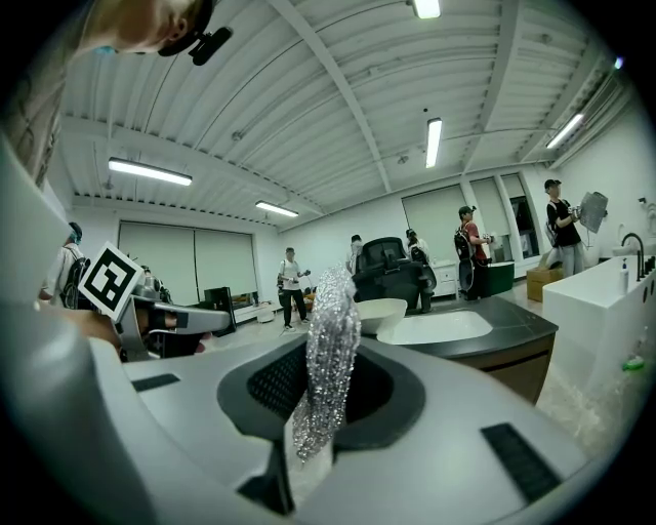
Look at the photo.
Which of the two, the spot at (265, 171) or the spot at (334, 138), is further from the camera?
spot at (265, 171)
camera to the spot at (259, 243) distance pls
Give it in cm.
456
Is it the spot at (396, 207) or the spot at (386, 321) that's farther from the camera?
spot at (396, 207)
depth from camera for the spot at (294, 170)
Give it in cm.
253
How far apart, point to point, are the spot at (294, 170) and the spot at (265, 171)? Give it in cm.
51
